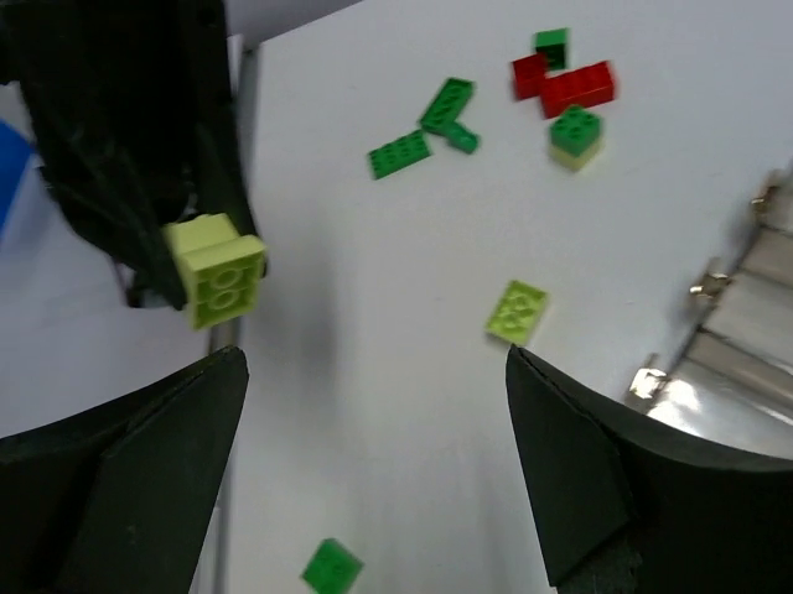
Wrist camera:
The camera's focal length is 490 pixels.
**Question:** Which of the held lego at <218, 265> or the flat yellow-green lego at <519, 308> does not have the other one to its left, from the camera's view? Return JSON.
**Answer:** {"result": "the held lego"}

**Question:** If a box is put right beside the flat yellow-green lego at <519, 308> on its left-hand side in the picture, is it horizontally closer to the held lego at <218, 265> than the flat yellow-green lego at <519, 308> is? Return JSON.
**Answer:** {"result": "yes"}

